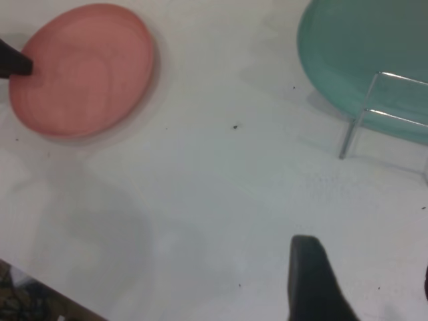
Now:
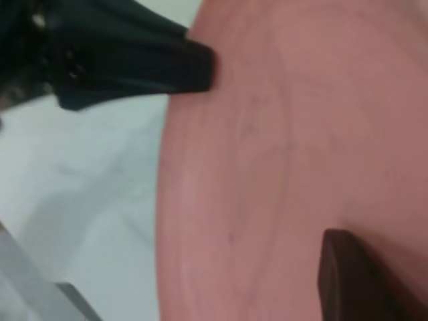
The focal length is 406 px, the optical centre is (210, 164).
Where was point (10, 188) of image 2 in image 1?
out of view
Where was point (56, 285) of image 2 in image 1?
out of view
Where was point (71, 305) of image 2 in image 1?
out of view
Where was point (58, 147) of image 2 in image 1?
out of view
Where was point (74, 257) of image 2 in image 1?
out of view
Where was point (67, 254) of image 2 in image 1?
out of view
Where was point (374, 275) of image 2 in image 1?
on the gripper
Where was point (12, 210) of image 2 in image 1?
out of view
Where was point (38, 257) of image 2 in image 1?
out of view
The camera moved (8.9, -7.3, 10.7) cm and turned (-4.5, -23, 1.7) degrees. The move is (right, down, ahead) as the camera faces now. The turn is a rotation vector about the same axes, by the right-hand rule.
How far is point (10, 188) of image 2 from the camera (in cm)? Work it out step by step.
In image 1: out of view, so can't triangulate
Depth ~ 60.3 cm
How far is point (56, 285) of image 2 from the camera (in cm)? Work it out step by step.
In image 1: out of view, so can't triangulate
Depth ~ 46.8 cm
